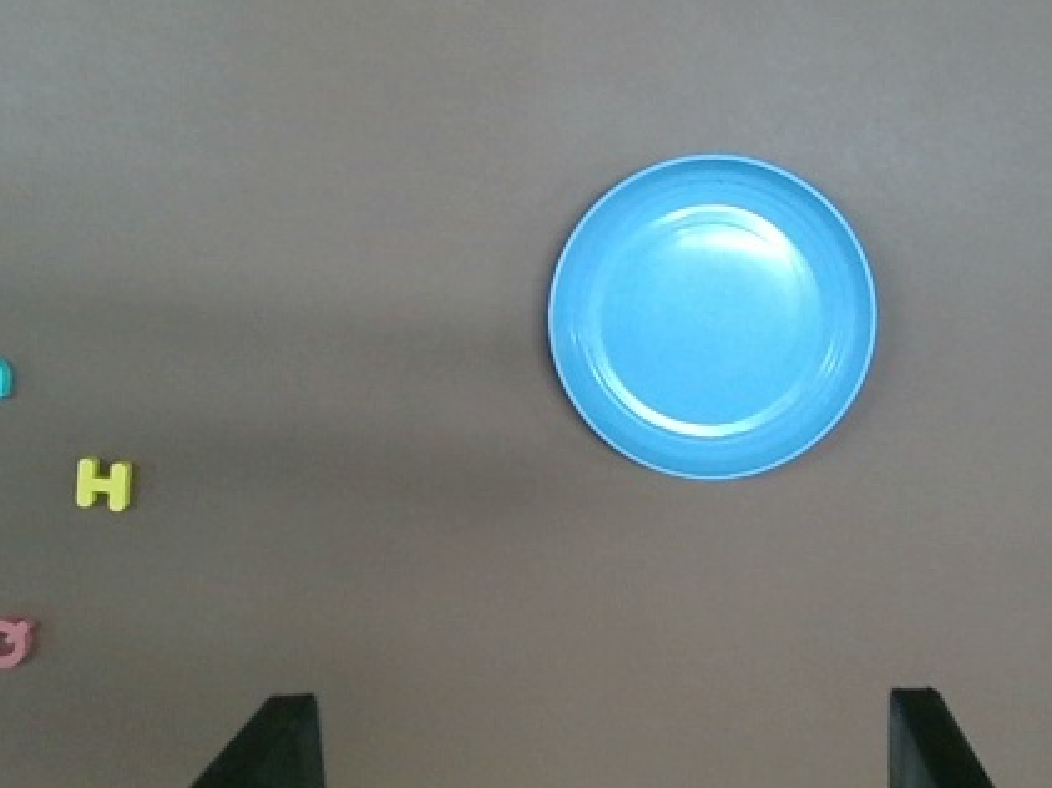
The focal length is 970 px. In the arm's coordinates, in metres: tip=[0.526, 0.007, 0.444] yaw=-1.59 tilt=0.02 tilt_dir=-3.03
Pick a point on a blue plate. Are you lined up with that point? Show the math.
Blue plate: at (711, 297)
Where the gripper would land: (645, 351)
Offset right in the image ~ 0.042 m
Offset up in the image ~ 0.032 m
Image right, in the arm's axes = (cos(yaw), sin(yaw)) = (cos(-1.59), sin(-1.59)) = (-0.019, -1.000)
Image up, in the arm's axes = (-sin(yaw), cos(yaw)) = (1.000, -0.019)
Move = offset right * image right + offset up * image up = 0.042 * (-0.019, -1.000) + 0.032 * (1.000, -0.019) = (0.031, -0.043) m
Goal = tip + move = (0.526, 0.007) + (0.031, -0.043) = (0.557, -0.036) m
Length of the move = sqrt(0.031**2 + (-0.043)**2) = 0.053 m
Lined up (within 0.02 m)? 0.053 >= 0.02, so no
